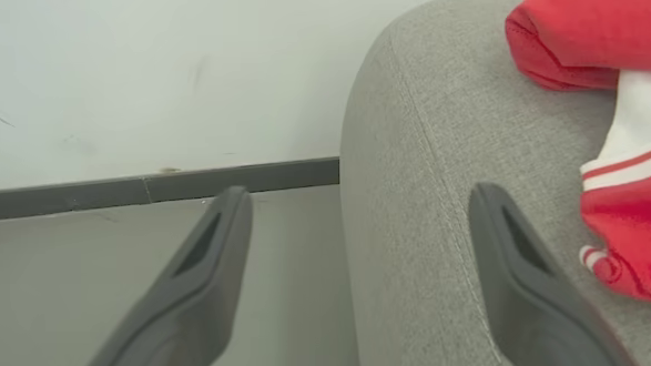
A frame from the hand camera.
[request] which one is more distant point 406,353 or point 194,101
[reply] point 194,101
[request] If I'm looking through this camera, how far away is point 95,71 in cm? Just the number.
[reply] 68.0
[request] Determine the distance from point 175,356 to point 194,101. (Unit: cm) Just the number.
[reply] 66.4
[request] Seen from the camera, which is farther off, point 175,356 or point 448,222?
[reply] point 448,222
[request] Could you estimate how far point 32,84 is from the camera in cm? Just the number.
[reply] 68.2
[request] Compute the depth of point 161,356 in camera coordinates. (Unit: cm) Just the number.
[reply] 7.4
